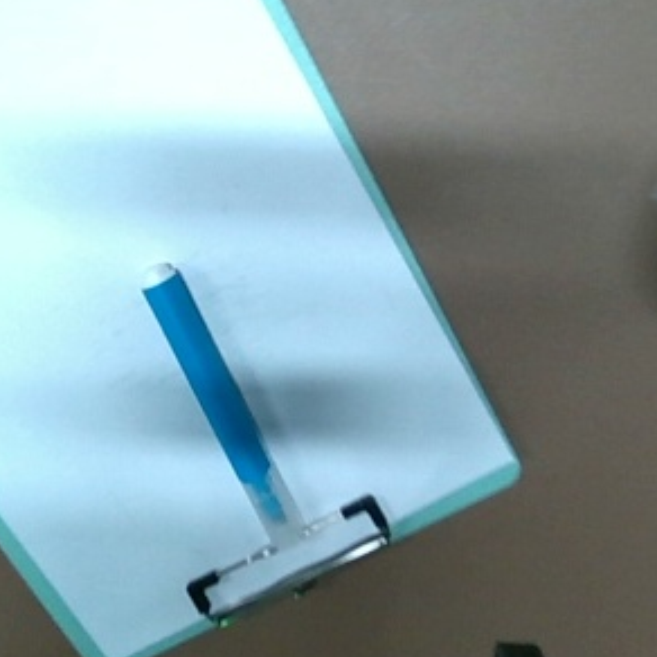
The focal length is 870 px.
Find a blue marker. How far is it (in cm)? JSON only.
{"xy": [165, 289], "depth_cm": 34.3}
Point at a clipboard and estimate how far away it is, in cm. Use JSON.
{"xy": [59, 91], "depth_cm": 33.4}
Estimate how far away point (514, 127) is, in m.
0.341
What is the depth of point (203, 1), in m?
0.324
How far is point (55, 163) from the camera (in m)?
0.341
